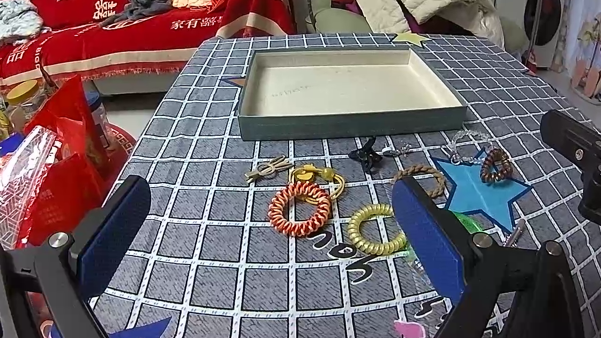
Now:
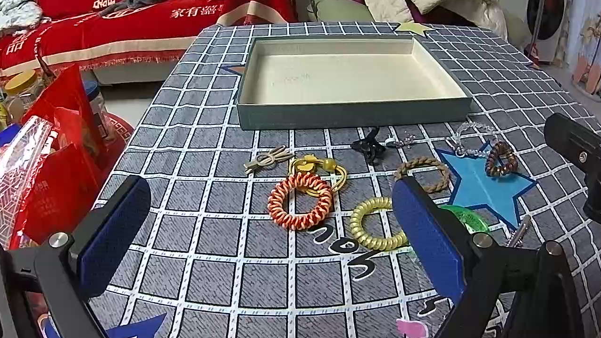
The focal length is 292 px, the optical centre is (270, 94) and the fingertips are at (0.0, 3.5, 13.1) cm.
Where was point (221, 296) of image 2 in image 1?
[224, 300]
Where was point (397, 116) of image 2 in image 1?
[394, 125]
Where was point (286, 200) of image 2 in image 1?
[286, 208]
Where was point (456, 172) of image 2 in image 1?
[452, 179]
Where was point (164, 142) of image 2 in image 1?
[167, 152]
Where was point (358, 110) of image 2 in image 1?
[356, 120]
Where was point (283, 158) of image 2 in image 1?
[283, 168]
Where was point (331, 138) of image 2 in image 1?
[330, 148]
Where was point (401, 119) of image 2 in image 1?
[397, 128]
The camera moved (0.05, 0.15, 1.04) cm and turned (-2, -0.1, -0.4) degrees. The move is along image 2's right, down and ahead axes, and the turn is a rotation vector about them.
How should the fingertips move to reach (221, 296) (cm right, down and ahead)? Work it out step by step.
Match in image 1: (224, 300)
Lens distortion: too large to triangulate
Depth by eye ≈ 16.9 cm
Right of the camera ≈ -3.5 cm
Down from the camera ≈ 14.3 cm
From the fingertips = (right, down, depth) - fingertips = (-3.5, 14.3, 16.9) - (0.0, 3.5, 13.1) = (-3.5, 10.8, 3.8) cm
Would the fingertips close on that exact spot? no
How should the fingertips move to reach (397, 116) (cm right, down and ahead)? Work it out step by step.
Match in image 1: (394, 125)
Lens distortion: small
With the camera's turn undone = (394, 125) rotated by (2, 0.1, 0.4) degrees = (394, 116)
Parallax in x = 394 - 397 = -3 px, too small to triangulate
Depth by eye ≈ 31.5 cm
Right of the camera ≈ 14.7 cm
Down from the camera ≈ 2.5 cm
From the fingertips = (right, down, depth) - fingertips = (14.7, 2.5, 31.5) - (0.0, 3.5, 13.1) = (14.7, -1.0, 18.4) cm
Would the fingertips close on that exact spot? no
